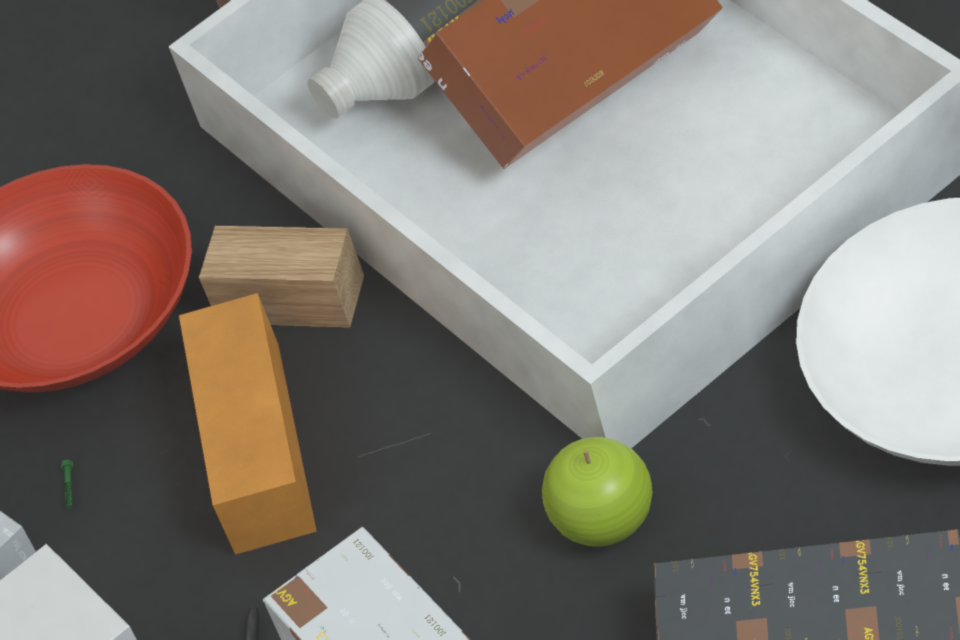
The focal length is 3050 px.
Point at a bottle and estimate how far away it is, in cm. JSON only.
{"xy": [383, 52], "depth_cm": 188.2}
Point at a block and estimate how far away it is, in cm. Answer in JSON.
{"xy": [286, 272], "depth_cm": 180.3}
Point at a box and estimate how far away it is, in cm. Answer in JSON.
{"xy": [551, 61], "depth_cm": 183.0}
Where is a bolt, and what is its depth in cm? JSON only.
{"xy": [67, 478], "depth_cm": 179.1}
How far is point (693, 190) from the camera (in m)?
1.837
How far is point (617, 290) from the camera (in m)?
1.800
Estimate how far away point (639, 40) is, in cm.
185.5
